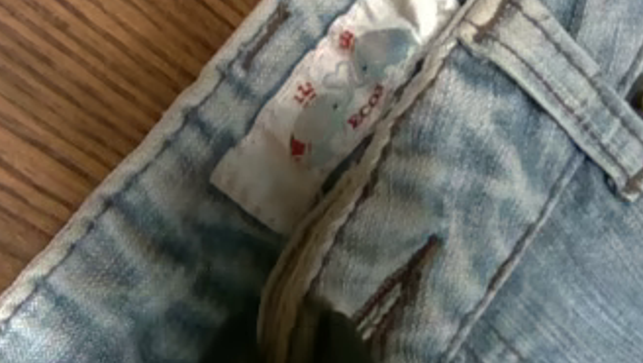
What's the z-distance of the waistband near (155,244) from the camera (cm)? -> 11.3 centimeters
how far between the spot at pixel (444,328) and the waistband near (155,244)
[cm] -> 6.5 centimeters
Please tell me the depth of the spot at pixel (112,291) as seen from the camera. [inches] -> 4.4 inches
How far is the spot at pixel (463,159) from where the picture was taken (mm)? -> 128 millimeters
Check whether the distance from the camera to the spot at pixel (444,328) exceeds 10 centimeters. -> yes
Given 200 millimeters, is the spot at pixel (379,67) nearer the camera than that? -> yes
